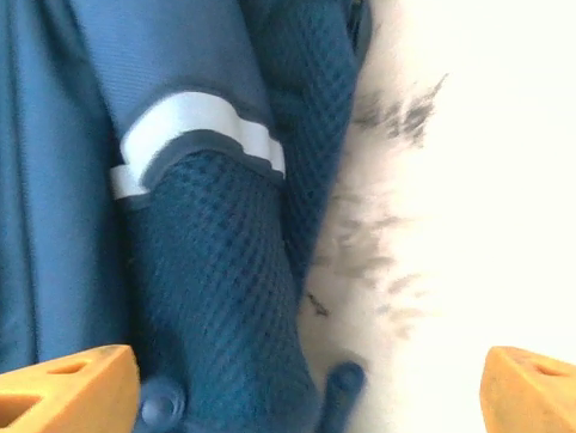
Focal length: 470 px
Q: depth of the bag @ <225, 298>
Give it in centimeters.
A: 11.7 cm.
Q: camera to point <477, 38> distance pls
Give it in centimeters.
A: 14.0 cm.
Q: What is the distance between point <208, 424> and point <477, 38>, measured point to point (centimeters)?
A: 13.3 cm.
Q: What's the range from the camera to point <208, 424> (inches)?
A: 4.7 in.
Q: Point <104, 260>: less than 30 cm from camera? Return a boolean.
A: True
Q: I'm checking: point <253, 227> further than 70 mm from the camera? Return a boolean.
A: True
